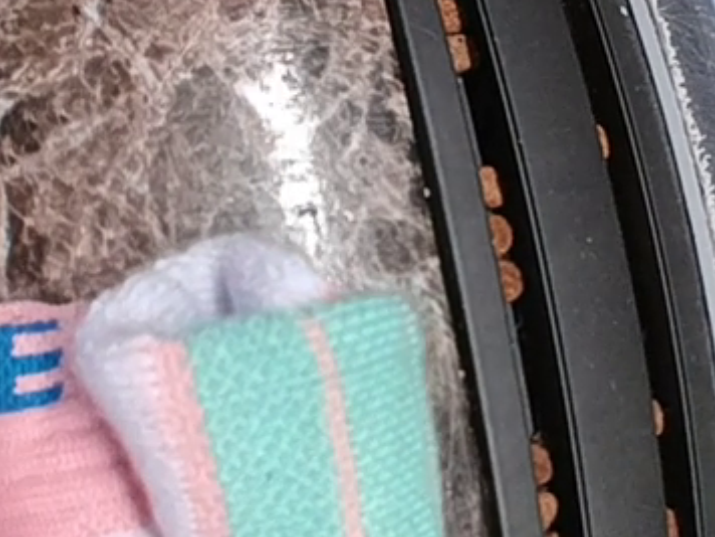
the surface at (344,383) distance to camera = 0.070 meters
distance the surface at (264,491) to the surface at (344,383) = 0.014 meters
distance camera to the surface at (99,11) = 0.103 meters
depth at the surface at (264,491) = 0.067 meters
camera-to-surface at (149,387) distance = 0.065 meters
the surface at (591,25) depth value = 0.138 meters
